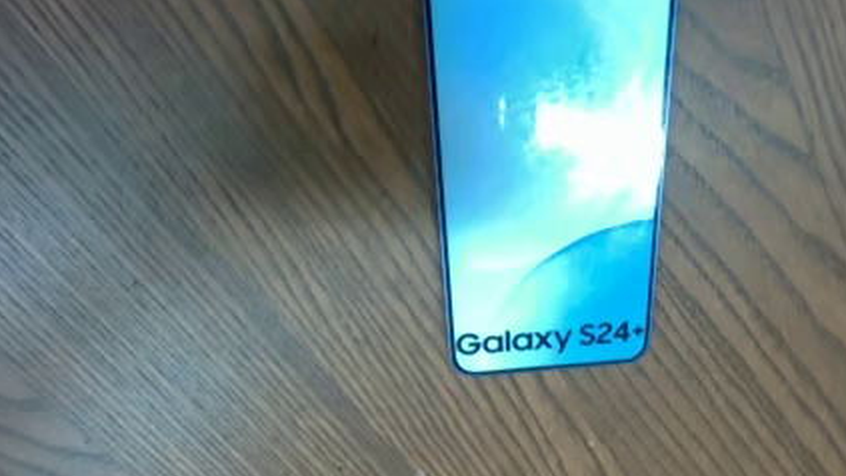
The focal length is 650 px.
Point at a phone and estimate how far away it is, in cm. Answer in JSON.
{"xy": [551, 33], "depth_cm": 19.1}
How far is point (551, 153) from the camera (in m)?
0.207
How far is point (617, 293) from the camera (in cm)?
23.3
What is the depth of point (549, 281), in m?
0.227
